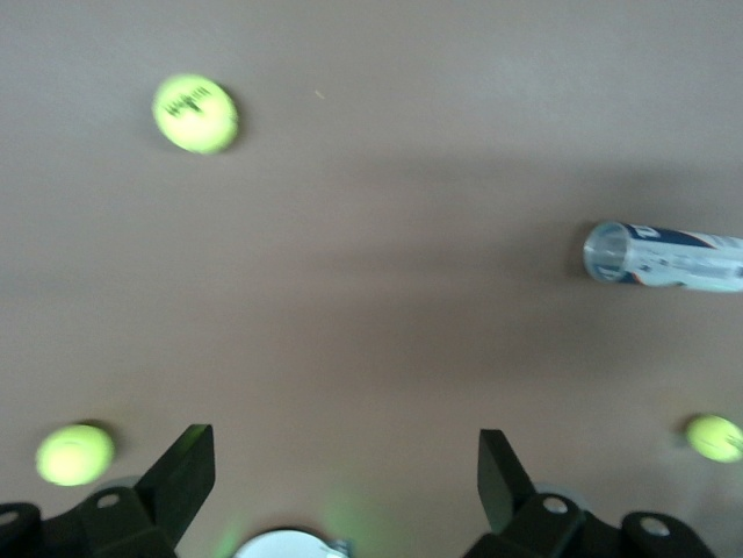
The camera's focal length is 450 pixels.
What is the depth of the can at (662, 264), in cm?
54.5
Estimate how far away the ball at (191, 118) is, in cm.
42.5
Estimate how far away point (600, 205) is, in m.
0.575
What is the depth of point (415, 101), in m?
0.491
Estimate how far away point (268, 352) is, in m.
0.560
